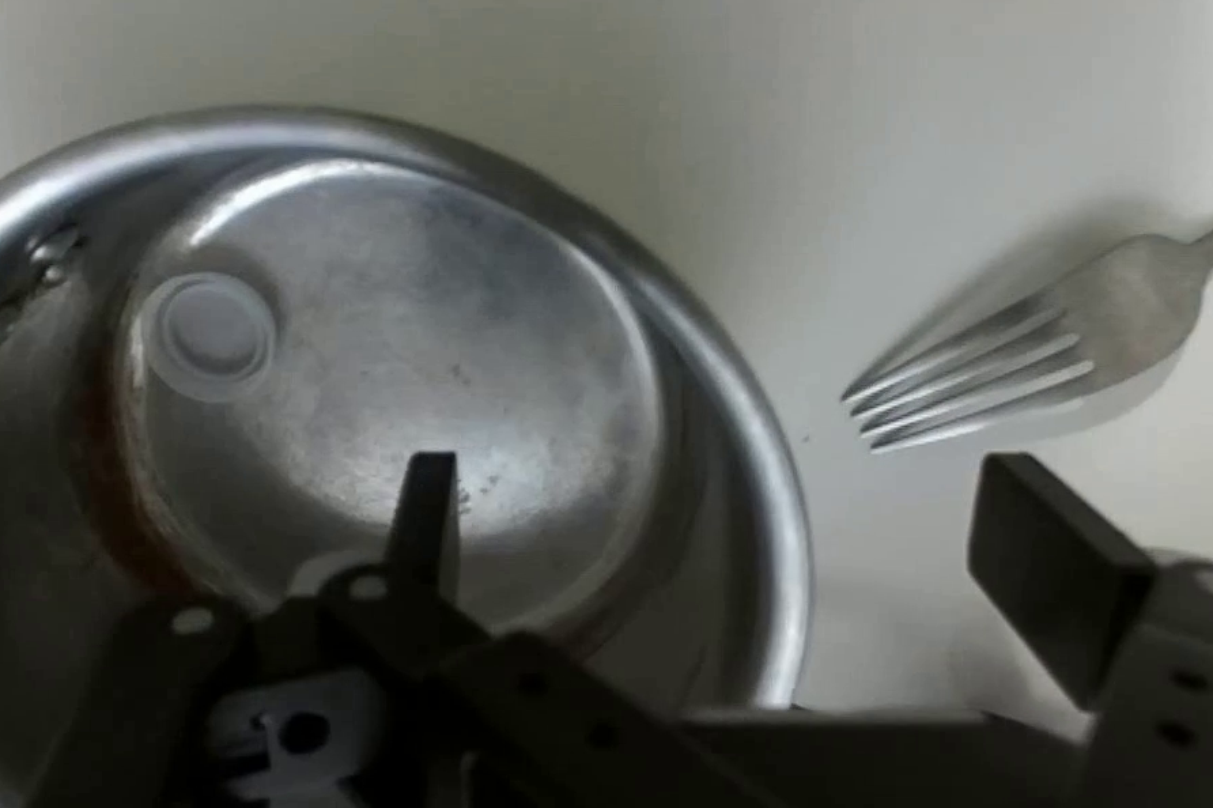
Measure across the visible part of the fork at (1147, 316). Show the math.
True span ≈ 2.7 cm
Endpoints: (1112, 246), (1168, 356)
Span in pixels = √((1168 - 1112)² + (356 - 246)²) = 123 px
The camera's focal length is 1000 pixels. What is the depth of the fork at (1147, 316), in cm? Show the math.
Distance from the camera = focal length · true span / span in pixels = 1000 · 2.7 / 123 = 22.0 cm
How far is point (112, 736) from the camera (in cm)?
9.1
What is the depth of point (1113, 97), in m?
0.209
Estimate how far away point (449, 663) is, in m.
0.095
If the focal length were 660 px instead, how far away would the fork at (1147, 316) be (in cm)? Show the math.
Distance from the camera = focal length · true span / span in pixels = 660 · 2.7 / 123 = 14.5 cm
